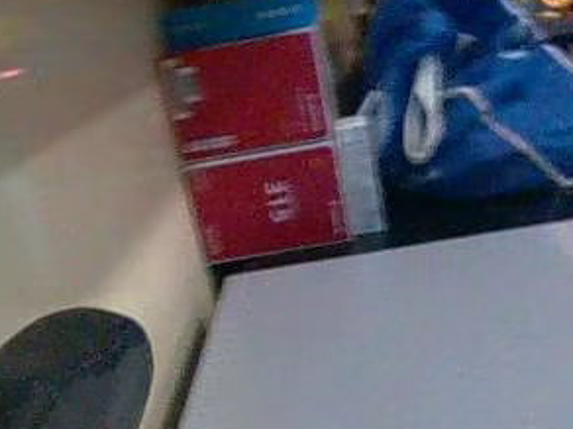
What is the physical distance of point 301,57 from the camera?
29.14 inches

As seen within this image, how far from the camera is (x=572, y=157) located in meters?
0.798

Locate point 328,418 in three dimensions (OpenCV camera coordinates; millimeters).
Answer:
(25, 120, 463)

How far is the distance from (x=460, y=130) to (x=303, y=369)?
355 mm

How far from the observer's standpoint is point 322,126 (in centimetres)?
74.9

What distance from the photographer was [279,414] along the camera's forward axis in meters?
0.480

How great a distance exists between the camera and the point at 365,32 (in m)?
0.876

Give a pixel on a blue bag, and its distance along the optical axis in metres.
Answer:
(499,100), 0.798 metres

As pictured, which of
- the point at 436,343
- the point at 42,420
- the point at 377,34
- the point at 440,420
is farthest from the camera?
the point at 377,34

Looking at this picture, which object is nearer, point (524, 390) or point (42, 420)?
point (42, 420)

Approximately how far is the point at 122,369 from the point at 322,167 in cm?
66.9

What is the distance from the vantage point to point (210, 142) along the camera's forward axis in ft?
2.471

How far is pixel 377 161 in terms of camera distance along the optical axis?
787 mm

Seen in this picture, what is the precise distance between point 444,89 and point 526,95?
0.087 meters

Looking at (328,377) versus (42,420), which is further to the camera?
(328,377)

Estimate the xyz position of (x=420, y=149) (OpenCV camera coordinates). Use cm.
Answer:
(12.9, -6.1, 76.7)

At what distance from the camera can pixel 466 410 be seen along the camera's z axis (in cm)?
44.0

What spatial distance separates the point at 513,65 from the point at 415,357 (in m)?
0.416
